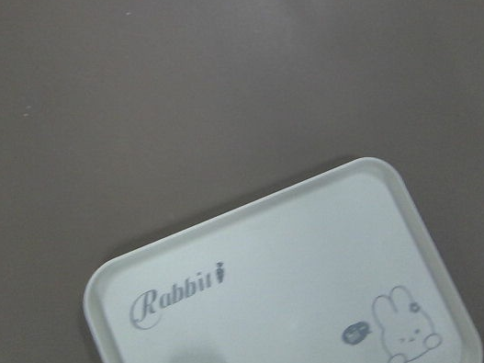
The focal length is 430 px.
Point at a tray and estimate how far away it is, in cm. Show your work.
Position in the image: (323, 273)
Edge pixels: (106, 263), (442, 263)
Apparent size = 442 − 106 = 336 px
True size ≈ 30.5 cm
Depth = focal length × true size / apparent size = 430 × 30.5 / 336 = 39.0 cm
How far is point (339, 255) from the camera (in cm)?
38.8
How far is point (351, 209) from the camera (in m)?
0.401
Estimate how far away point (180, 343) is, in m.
0.346
